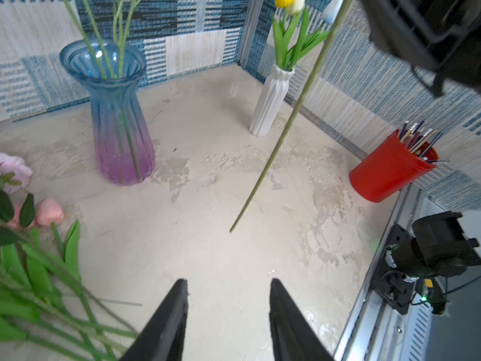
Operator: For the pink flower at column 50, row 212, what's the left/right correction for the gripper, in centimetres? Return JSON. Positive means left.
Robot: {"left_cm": 28.8}
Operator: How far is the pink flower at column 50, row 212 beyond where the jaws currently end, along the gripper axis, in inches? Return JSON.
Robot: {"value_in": 7.9}
